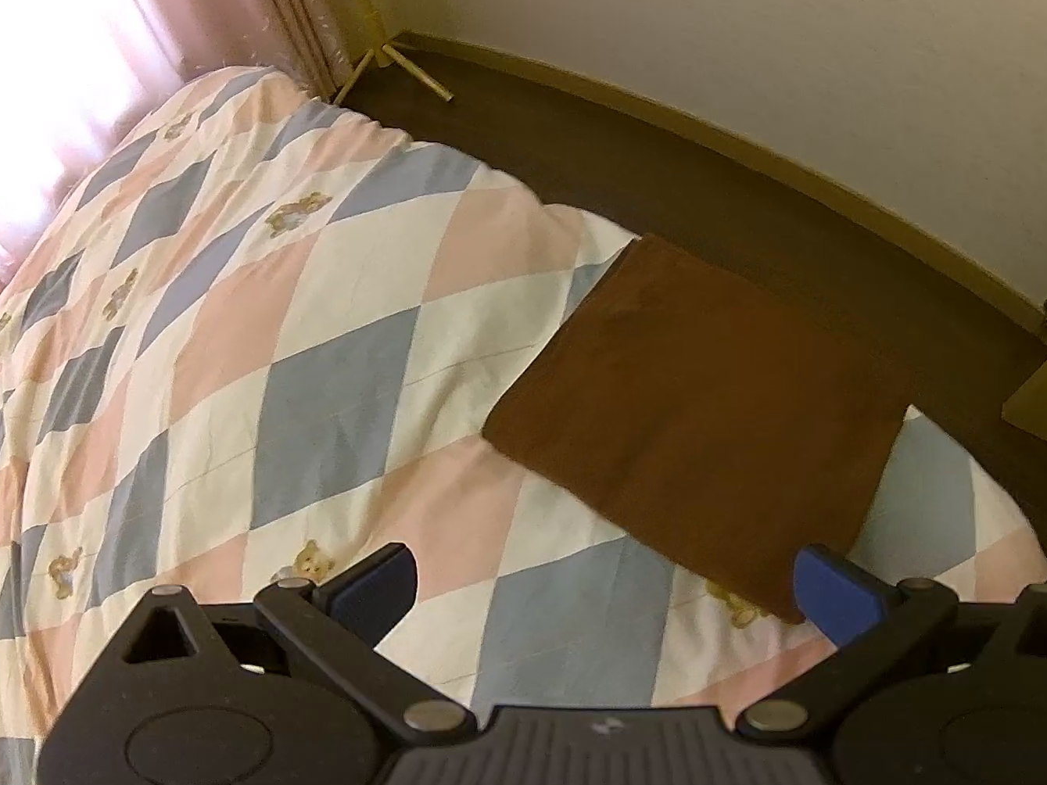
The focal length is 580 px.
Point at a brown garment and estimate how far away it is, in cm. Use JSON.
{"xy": [733, 432], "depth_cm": 39.8}
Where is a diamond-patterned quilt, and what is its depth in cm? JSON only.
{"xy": [259, 340], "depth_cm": 43.4}
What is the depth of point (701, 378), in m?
0.416
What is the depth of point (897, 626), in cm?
7.8
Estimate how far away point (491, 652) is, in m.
0.368
